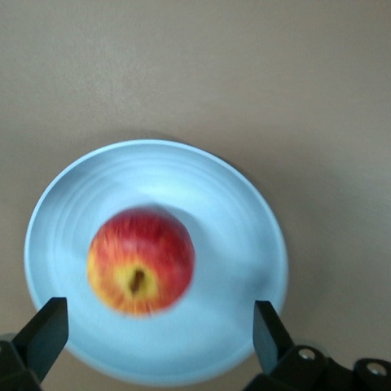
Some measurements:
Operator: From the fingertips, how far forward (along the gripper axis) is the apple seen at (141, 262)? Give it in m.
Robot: 0.037 metres.
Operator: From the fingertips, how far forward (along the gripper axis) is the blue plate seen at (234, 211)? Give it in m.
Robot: 0.081 metres.
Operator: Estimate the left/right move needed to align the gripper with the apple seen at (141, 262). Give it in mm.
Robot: Close to 15 millimetres left.
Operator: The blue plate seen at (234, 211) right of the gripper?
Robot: yes
